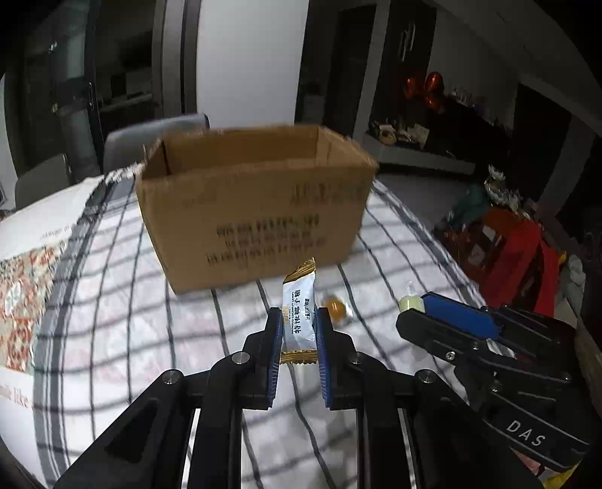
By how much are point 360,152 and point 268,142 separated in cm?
13.5

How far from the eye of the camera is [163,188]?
0.156m

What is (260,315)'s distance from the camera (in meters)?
0.254

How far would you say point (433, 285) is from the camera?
310mm

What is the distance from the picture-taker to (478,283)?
0.511 m

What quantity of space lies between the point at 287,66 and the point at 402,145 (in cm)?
155.6

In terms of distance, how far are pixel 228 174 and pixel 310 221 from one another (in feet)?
0.330

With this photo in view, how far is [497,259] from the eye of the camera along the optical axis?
0.456 metres

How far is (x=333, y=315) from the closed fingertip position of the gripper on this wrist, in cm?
13.6

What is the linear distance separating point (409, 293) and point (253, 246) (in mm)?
220

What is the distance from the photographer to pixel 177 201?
0.555 feet

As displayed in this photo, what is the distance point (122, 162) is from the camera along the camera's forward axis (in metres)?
0.516

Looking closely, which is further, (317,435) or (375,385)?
(317,435)

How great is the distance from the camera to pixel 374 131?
6.944 feet

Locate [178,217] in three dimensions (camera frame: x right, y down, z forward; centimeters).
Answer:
(-10.4, -3.4, 18.0)

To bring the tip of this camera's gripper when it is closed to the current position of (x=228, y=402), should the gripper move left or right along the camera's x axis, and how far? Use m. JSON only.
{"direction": "left", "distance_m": 0.020}

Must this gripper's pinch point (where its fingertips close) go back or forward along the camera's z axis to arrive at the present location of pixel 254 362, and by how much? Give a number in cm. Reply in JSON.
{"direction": "back", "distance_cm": 5.2}

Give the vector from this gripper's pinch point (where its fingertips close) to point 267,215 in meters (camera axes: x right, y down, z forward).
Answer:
(-0.029, -0.073, 0.083)

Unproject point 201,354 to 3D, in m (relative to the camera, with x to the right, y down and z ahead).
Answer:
(-0.102, 0.102, 0.212)

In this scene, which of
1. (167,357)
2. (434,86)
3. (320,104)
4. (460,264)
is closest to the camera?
(167,357)

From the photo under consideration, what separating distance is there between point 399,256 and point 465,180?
11.941 feet

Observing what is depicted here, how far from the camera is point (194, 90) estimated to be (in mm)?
947

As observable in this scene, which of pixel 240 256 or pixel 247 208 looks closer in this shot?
pixel 247 208

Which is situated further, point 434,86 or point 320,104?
point 320,104

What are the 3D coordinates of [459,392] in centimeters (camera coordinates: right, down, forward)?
(19.5, 16.5, 19.3)

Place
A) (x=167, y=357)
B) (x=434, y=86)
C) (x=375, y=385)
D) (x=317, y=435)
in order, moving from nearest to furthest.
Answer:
(x=375, y=385) → (x=317, y=435) → (x=167, y=357) → (x=434, y=86)

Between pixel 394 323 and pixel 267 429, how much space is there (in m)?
0.190
